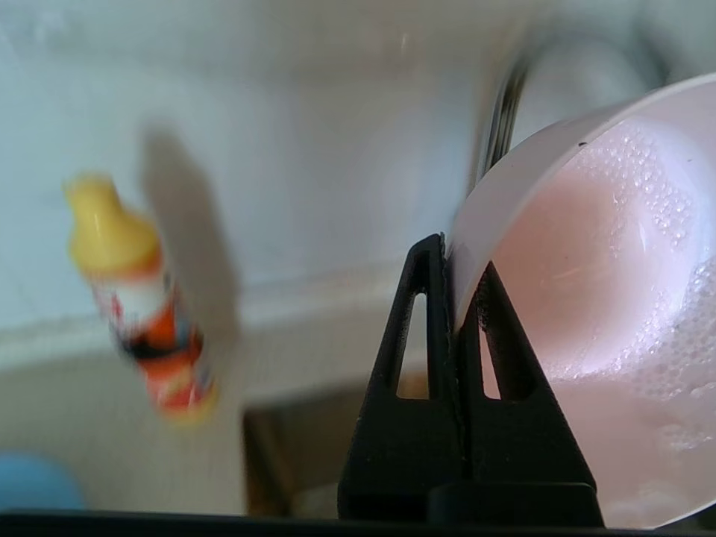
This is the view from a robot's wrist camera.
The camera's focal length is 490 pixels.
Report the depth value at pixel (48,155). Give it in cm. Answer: Looks like 43.9 centimeters.
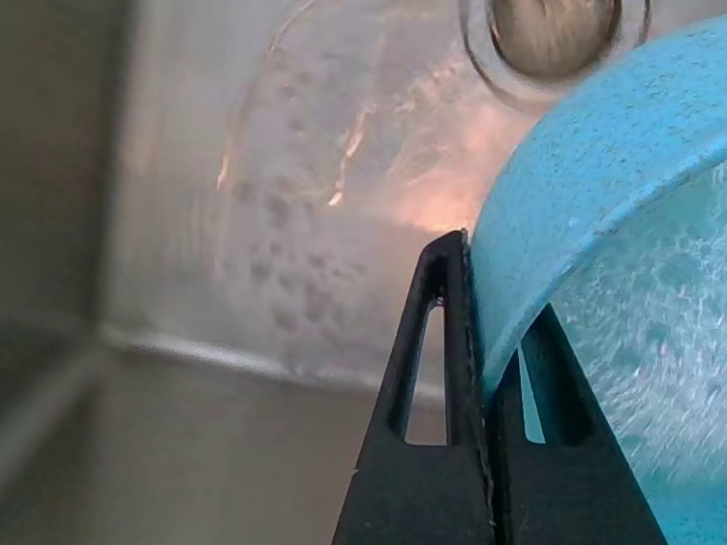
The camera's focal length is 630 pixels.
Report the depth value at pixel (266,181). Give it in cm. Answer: Looks like 40.1 centimeters.
